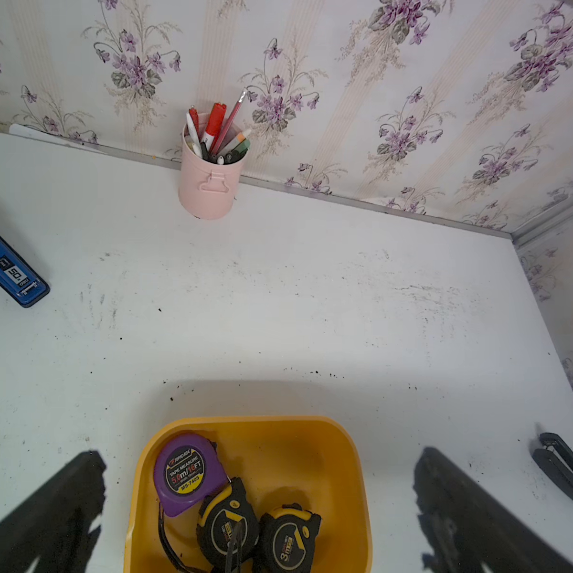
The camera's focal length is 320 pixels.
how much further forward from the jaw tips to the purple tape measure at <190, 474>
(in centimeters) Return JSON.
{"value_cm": 15.7}
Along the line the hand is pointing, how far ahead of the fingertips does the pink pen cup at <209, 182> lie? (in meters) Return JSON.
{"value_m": 0.400}
